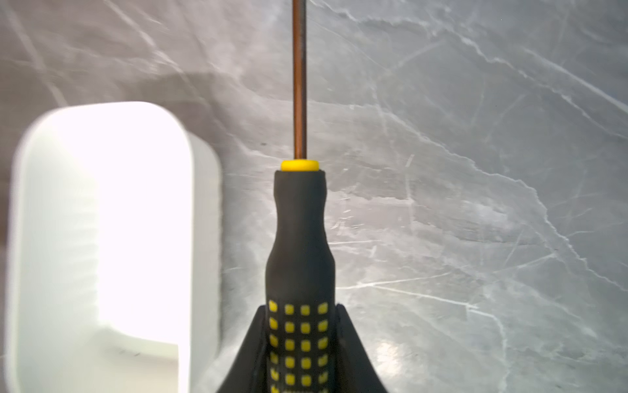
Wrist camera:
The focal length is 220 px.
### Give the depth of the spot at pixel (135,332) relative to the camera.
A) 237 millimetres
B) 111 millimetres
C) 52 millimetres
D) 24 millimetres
A

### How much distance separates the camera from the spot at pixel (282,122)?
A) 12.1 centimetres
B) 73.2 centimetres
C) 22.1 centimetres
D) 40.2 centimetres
C

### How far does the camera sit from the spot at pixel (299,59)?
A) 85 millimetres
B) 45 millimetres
A

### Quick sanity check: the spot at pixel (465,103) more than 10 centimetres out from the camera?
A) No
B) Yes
B

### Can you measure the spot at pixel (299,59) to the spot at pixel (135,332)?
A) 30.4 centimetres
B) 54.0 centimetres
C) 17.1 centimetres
A

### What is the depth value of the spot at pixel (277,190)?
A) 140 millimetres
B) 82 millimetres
B

